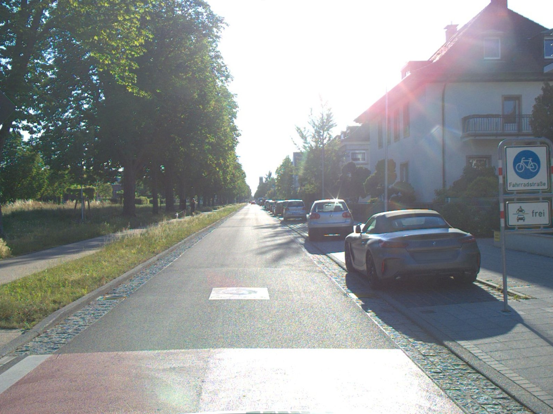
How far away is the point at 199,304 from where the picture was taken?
8499 mm

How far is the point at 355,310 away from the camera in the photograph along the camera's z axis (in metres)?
8.07

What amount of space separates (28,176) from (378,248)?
247 ft

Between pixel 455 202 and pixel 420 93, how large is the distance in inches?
562

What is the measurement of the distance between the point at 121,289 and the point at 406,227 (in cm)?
529

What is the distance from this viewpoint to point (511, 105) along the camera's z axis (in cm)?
3279

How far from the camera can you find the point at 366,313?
791cm

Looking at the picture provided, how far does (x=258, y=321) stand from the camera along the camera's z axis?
726 centimetres

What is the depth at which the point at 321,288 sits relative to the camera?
1010 centimetres

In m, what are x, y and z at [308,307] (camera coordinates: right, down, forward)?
(0.47, 1.40, 8.19)

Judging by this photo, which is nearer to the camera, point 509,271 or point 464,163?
point 509,271

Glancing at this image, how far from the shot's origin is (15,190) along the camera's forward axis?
2964 inches

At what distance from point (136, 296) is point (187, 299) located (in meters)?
0.96

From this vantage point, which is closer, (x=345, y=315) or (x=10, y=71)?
(x=345, y=315)

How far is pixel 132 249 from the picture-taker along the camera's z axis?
16.1 metres

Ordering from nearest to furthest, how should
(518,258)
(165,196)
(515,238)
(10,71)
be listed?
(518,258), (515,238), (10,71), (165,196)

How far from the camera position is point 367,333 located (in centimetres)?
668

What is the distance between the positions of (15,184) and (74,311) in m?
78.0

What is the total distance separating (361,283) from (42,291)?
5.81 m

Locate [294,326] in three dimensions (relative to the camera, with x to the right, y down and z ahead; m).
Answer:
(0.23, 1.42, 6.96)

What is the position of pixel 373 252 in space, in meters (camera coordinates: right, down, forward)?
(1.74, 0.79, 10.11)

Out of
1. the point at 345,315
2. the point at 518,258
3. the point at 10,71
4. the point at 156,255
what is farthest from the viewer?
the point at 10,71

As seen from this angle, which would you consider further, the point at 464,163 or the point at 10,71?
the point at 464,163
